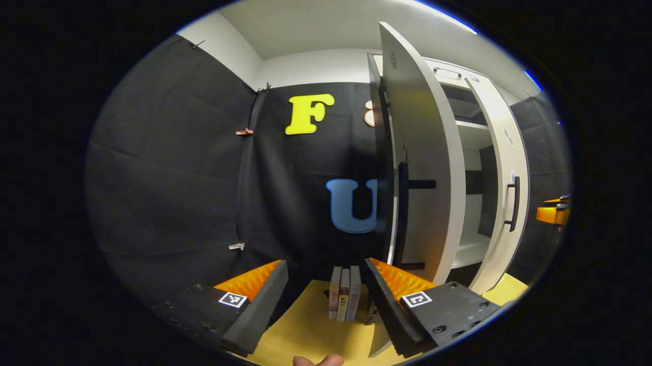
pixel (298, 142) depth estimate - 31.9 inches
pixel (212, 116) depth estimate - 21.4 inches
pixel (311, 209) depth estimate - 30.0 inches
